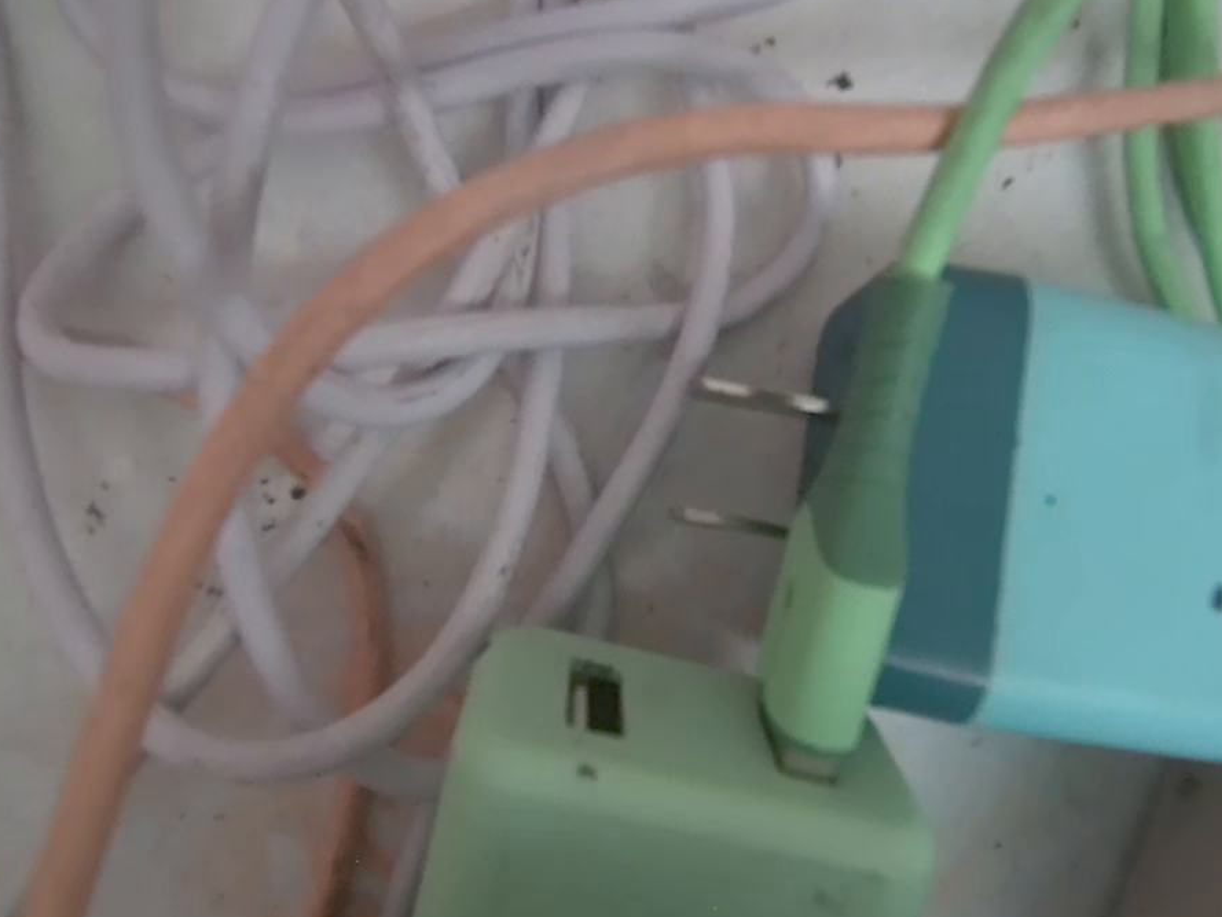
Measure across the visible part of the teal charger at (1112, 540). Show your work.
Real size ≈ 3.9 cm
Endpoints: (1081, 743), (1149, 310)
Apparent size = sqrt((1149 - 1081)^2 + (743 - 310)^2) = 438 px
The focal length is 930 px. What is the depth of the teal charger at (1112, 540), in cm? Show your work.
Depth = focal length * real size / apparent size = 930 * 3.9 / 438 = 8.3 cm
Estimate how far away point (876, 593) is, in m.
0.073
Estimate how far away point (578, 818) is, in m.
0.069
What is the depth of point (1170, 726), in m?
0.086
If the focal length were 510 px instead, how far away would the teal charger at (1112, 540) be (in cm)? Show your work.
Depth = focal length * real size / apparent size = 510 * 3.9 / 438 = 4.5 cm
